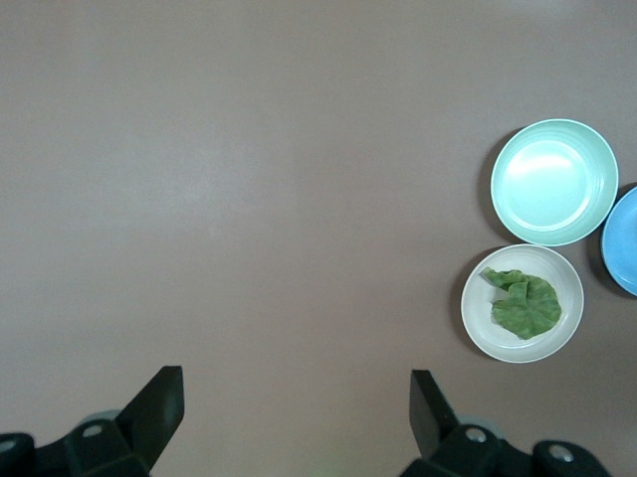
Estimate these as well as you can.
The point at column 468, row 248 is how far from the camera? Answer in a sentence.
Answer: The depth of the point at column 468, row 248 is 63.6 cm.
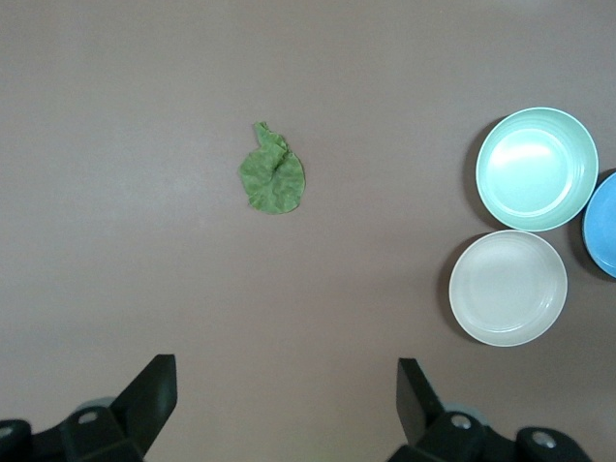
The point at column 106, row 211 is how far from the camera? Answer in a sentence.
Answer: The depth of the point at column 106, row 211 is 62.7 cm.
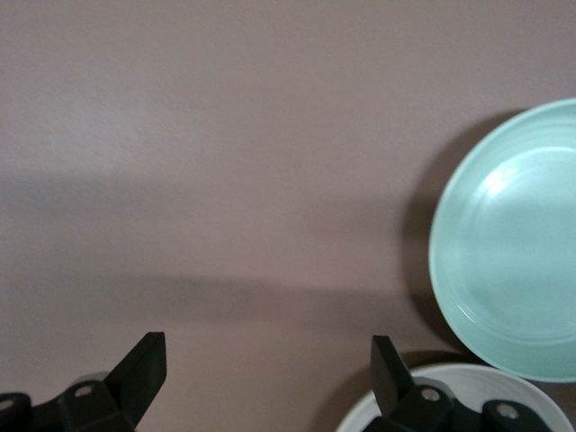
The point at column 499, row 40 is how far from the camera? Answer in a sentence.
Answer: The depth of the point at column 499, row 40 is 24.3 cm.
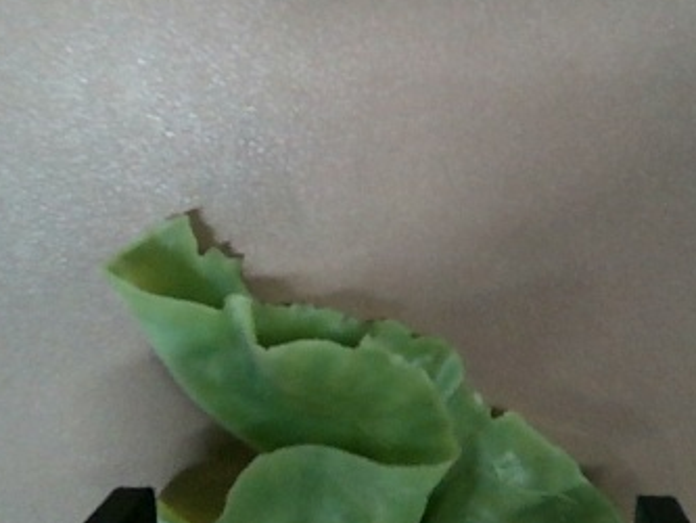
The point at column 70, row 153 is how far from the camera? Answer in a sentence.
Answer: The depth of the point at column 70, row 153 is 14.9 cm.
